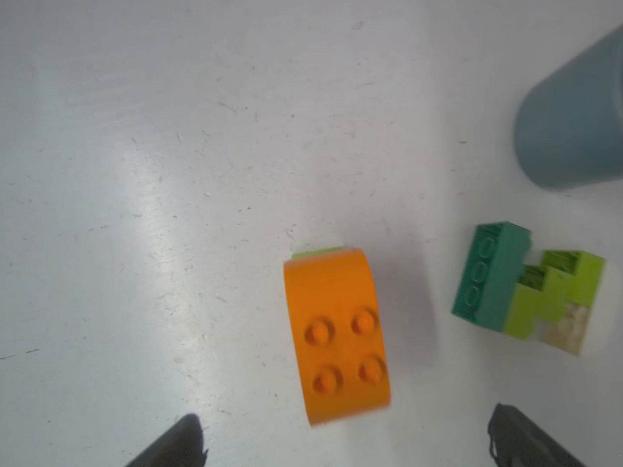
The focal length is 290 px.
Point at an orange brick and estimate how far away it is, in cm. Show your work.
Location: (337, 334)
Opposite edges: (294, 342), (381, 327)
Size in pixels = √((381 − 294)² + (342 − 327)²) = 88 px
Actual size ≈ 3.2 cm
Depth = focal length × actual size / size in pixels = 290 × 3.2 / 88 = 10.5 cm
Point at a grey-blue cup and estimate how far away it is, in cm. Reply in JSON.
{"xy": [619, 93], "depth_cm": 13.2}
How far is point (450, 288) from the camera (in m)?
0.21
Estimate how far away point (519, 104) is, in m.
0.20
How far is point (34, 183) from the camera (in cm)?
16.9
